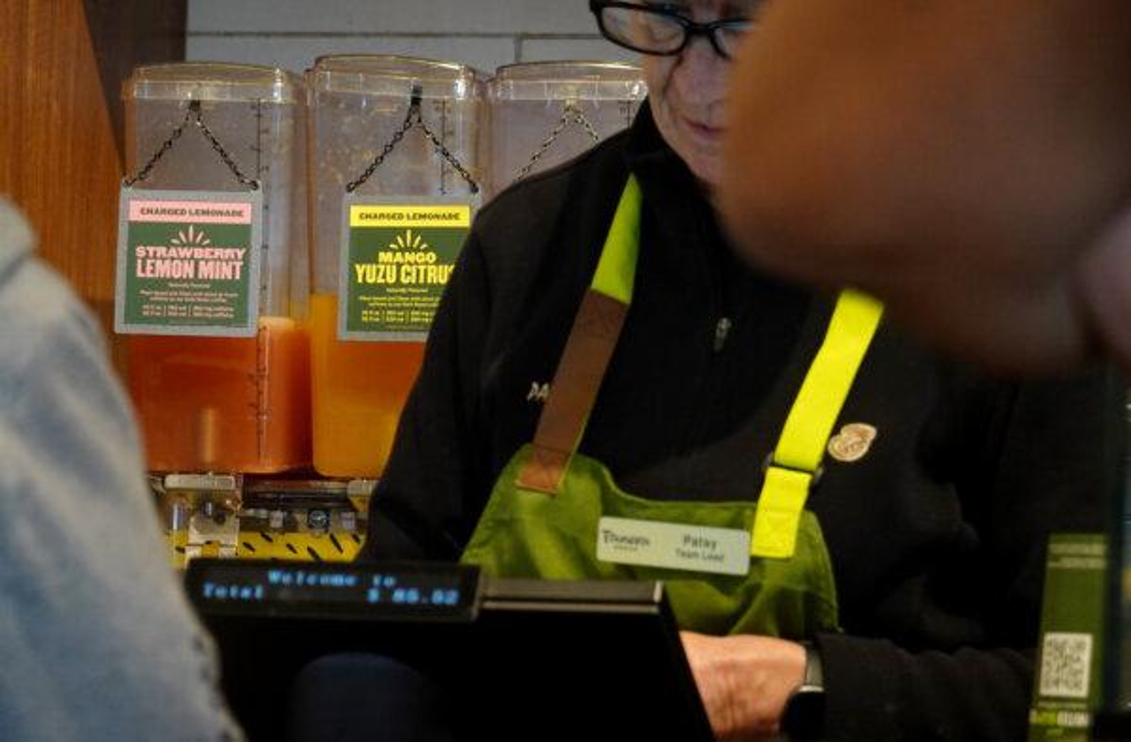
Measured from the camera, the farther of the green apron and the dispenser lid at [213, 83] is the dispenser lid.
In real life, the clear beverage dispenser at [383, 238] is about 0.39 m long.
From the look of it, the clear beverage dispenser at [383, 238] is 2.91 m from the camera.
